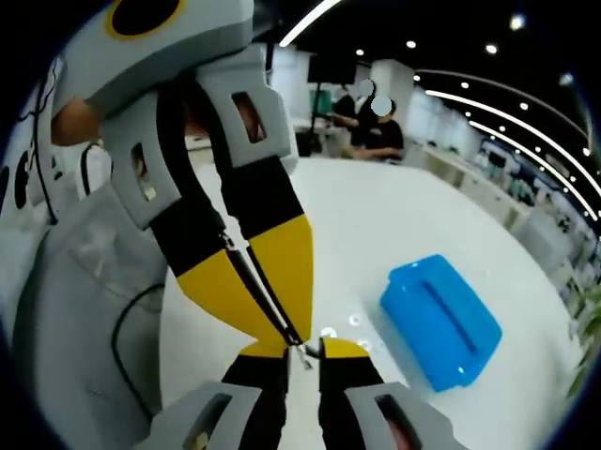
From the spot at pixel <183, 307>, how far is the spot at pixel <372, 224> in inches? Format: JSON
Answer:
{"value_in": 14.4}
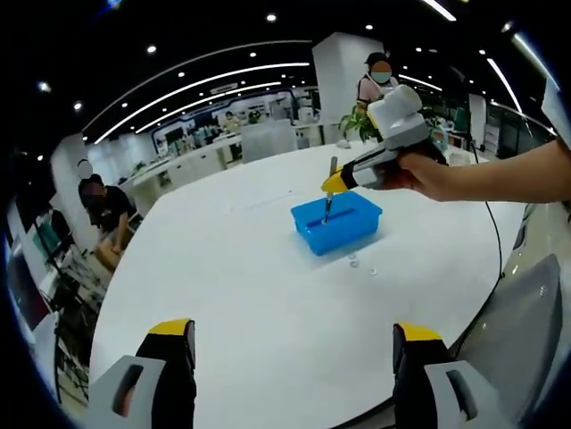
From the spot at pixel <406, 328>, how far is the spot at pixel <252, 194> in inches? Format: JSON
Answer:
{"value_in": 24.9}
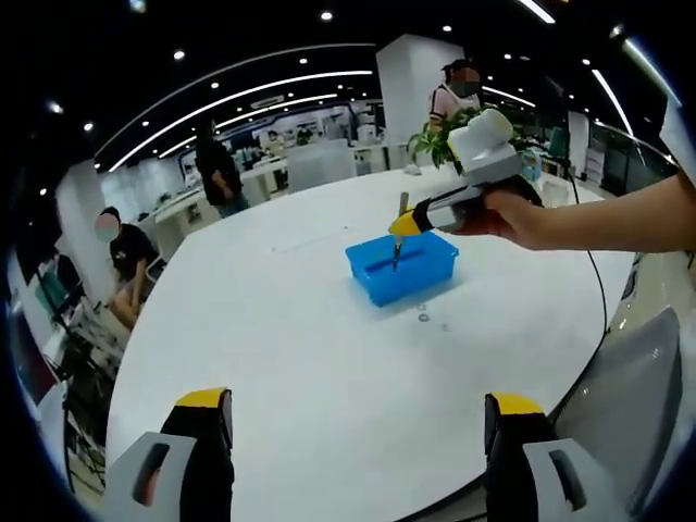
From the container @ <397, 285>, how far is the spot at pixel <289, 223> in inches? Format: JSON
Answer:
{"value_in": 19.4}
